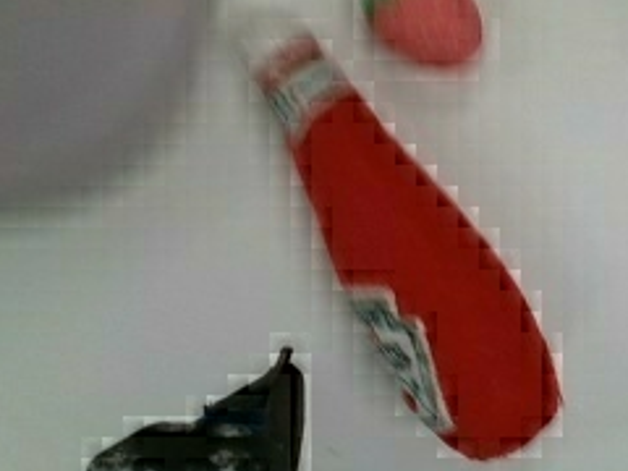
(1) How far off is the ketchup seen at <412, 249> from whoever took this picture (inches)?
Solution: 12.3
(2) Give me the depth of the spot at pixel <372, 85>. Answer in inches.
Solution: 13.8
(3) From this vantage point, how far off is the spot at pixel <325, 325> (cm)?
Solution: 34.5
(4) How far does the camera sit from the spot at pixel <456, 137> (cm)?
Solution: 35.1
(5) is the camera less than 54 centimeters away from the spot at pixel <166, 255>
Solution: Yes.
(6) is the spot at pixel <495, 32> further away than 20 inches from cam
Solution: No.
